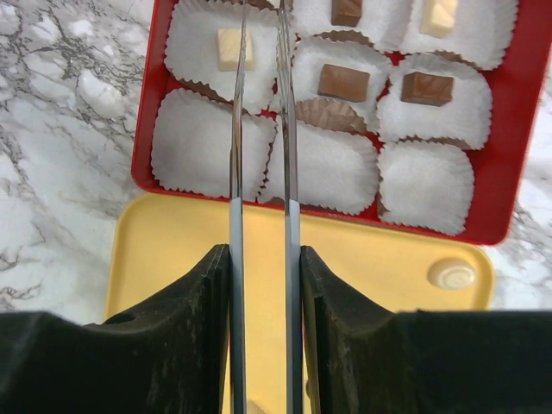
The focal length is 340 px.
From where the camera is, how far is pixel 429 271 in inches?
11.29

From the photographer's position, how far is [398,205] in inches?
10.85

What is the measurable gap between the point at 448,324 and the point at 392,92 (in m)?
0.254

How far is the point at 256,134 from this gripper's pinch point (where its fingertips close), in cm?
13.3

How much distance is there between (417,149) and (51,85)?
0.912 feet

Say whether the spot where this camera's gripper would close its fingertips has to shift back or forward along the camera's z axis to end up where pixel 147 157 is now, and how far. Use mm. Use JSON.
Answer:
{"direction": "forward", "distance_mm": 77}

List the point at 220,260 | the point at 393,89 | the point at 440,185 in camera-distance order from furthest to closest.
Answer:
the point at 440,185 > the point at 393,89 > the point at 220,260

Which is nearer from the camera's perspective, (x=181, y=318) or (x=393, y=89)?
(x=181, y=318)

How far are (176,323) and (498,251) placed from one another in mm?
313

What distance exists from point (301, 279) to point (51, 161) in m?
0.227

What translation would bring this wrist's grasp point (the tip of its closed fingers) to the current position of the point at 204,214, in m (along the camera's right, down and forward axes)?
(-0.051, -0.016, 0.113)

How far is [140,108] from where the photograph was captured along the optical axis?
0.626 ft

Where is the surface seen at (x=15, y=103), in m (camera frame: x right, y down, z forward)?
(-0.190, -0.077, 0.242)

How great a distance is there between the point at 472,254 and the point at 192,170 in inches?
9.45

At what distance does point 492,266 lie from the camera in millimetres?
281

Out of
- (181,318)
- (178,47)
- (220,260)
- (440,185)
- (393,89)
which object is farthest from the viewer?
(440,185)

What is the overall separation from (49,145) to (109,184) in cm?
5.1

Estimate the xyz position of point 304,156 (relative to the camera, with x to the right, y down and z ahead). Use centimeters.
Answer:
(2.0, -4.1, 26.3)

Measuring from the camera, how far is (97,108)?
24.8 cm

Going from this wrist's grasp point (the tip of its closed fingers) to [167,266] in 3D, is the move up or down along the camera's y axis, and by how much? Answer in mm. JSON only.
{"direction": "down", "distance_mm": 25}

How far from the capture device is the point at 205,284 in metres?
0.099

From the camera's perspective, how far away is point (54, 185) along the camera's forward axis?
25.0cm

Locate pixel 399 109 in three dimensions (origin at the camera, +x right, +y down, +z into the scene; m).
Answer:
(0.094, -0.078, 0.263)

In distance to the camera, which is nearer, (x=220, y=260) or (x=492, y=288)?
(x=220, y=260)

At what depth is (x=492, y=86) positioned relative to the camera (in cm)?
26.2

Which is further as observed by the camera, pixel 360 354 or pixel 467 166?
pixel 467 166

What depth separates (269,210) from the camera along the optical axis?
26.5cm
